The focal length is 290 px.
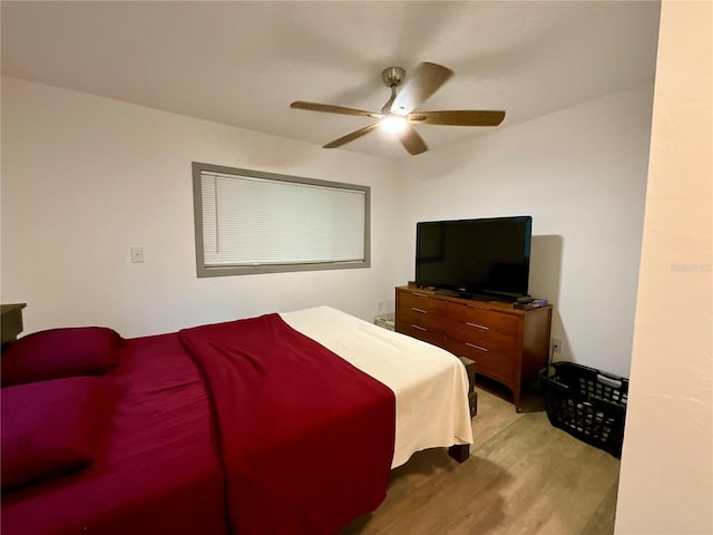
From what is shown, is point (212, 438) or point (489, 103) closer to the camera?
point (212, 438)

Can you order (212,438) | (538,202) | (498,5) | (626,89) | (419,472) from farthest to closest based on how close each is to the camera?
(538,202) > (626,89) > (419,472) > (498,5) > (212,438)

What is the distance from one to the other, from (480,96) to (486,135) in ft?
2.70

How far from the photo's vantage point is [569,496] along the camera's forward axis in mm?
1472

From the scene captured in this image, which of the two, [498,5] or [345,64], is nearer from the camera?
[498,5]

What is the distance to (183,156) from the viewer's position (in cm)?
250

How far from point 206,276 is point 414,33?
7.91 ft

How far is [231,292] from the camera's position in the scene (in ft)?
9.22

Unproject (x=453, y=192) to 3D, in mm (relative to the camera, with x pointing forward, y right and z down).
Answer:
(3150, 1049, -809)

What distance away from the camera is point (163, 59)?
173 cm

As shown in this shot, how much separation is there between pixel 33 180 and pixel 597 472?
3979 mm

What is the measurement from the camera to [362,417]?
1164mm

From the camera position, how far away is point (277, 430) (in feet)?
3.34

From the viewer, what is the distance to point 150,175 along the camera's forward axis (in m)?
2.38

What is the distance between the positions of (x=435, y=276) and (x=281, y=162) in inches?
77.1

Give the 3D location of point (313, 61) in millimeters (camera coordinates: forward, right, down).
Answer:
(1732, -254, -1216)

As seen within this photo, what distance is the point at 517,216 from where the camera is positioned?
96.9 inches

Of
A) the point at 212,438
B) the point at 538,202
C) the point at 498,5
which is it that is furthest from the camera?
the point at 538,202

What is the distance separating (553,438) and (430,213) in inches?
92.1

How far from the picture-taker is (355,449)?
114 cm

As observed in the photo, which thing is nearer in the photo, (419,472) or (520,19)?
(520,19)

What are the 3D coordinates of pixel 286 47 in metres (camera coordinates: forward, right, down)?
(1.61, -0.38, -1.21)

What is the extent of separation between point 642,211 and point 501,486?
1.97 metres
